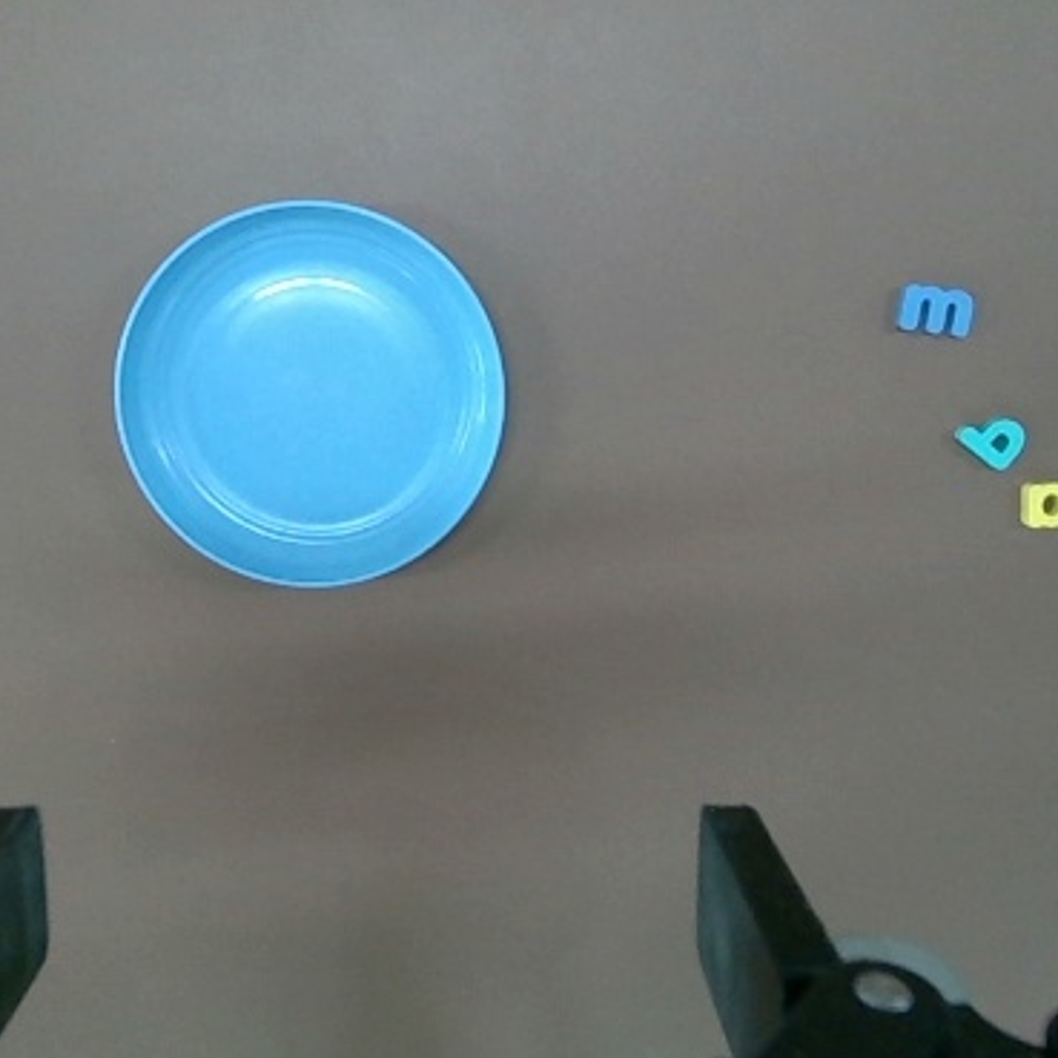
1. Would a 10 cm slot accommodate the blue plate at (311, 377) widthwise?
No
